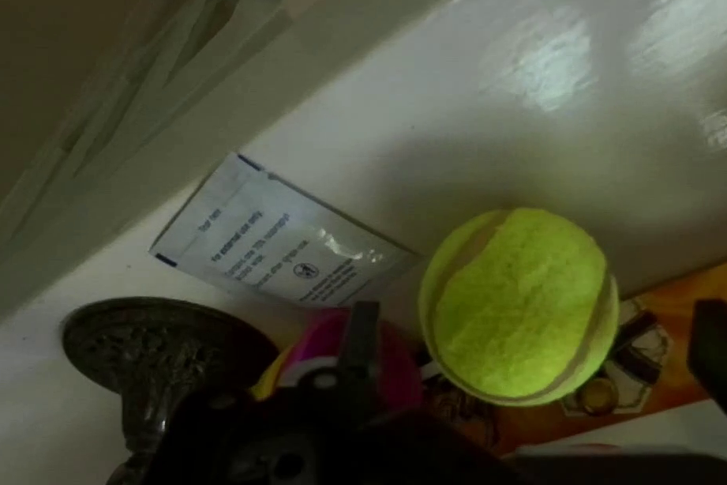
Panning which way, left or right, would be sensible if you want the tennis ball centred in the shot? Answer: Right
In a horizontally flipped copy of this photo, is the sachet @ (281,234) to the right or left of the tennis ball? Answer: Right
